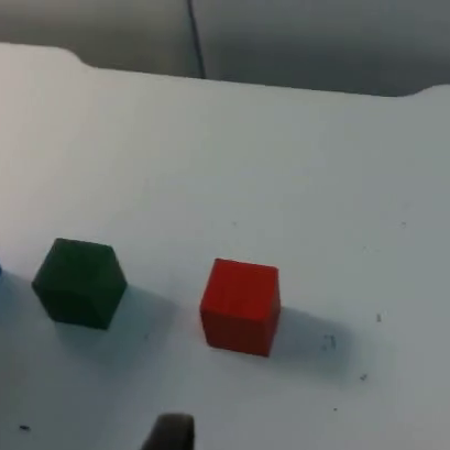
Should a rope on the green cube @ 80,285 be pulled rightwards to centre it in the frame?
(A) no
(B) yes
B
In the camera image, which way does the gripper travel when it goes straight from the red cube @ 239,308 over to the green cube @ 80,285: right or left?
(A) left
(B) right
A
